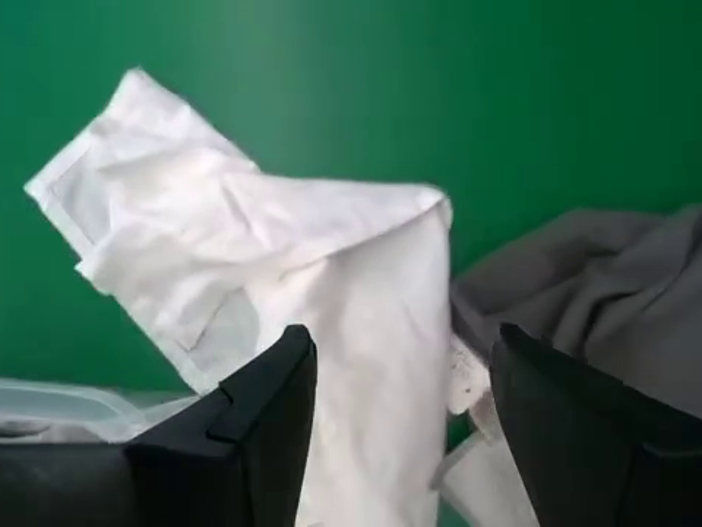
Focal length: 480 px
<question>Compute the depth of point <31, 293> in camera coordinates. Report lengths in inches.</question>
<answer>12.9 inches</answer>
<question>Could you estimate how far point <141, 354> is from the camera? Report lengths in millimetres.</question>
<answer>321 millimetres</answer>
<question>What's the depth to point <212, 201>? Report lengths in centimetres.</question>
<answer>31.6 centimetres</answer>
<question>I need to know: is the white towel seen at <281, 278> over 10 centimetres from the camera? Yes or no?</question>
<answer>yes</answer>
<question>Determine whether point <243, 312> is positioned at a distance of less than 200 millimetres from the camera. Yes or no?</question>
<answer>no</answer>
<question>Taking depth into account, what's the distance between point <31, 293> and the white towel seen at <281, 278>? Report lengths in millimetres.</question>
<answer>177 millimetres</answer>
